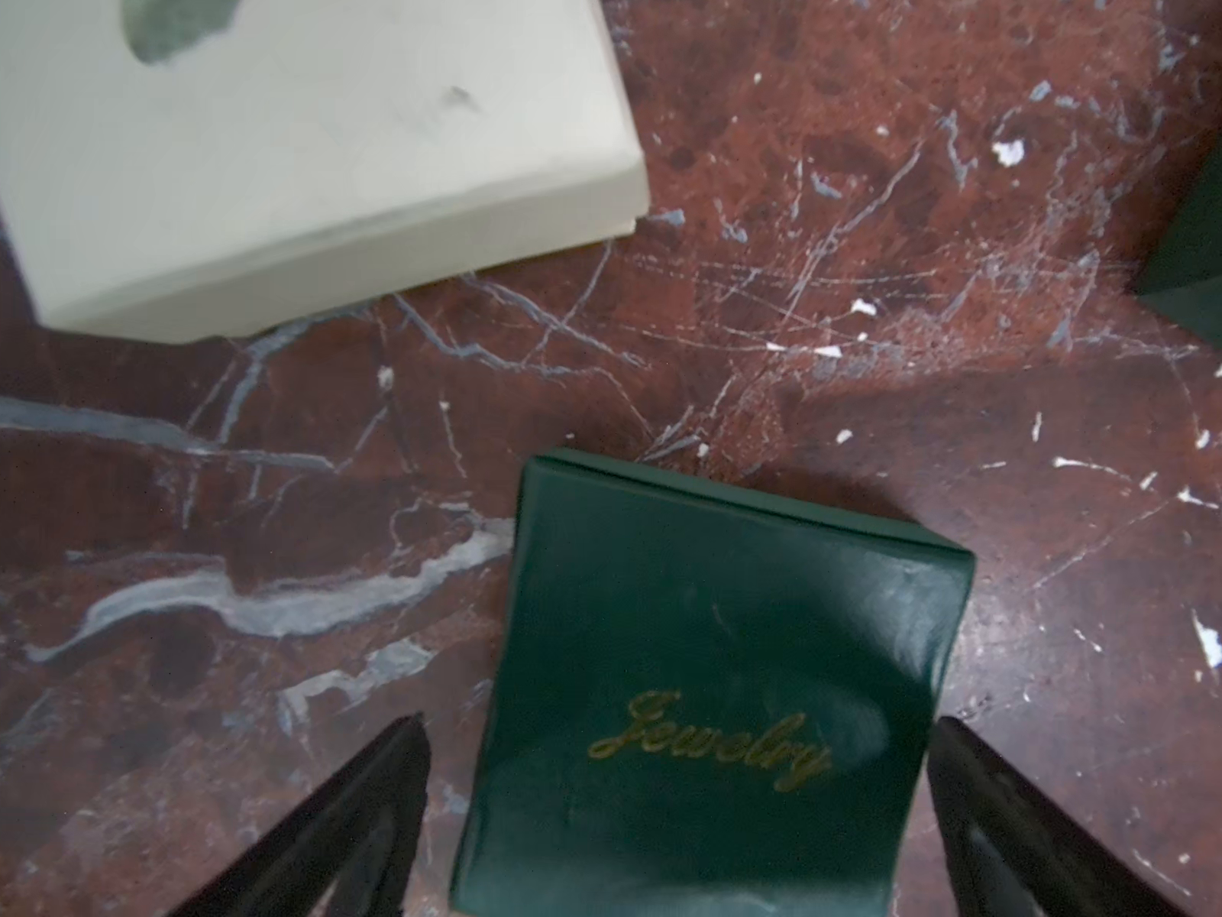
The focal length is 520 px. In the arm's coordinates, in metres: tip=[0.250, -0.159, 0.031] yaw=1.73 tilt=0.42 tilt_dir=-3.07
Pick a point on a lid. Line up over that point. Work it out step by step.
Lid: pixel (706, 635)
Spot straight below the gripper: (682, 747)
Offset right in the picture ≈ 0.003 m
Offset up in the picture ≈ 0.021 m
Picture right, in the arm's axes = (cos(yaw), sin(yaw)) = (cos(1.73), sin(1.73)) = (-0.159, 0.987)
Picture up, in the arm's axes = (-sin(yaw), cos(yaw)) = (-0.987, -0.159)
Move = offset right × picture right + offset up × picture up = 0.003 × (-0.159, 0.987) + 0.021 × (-0.987, -0.159) = (-0.021, 0.000) m
New position = tip + move = (0.250, -0.159) + (-0.021, 0.000) = (0.229, -0.159) m
Distance to move = √((-0.021)² + 0.000²) = 0.021 m
Lined up before moving (within 0.02 m)? 0.021 ≥ 0.02, so no
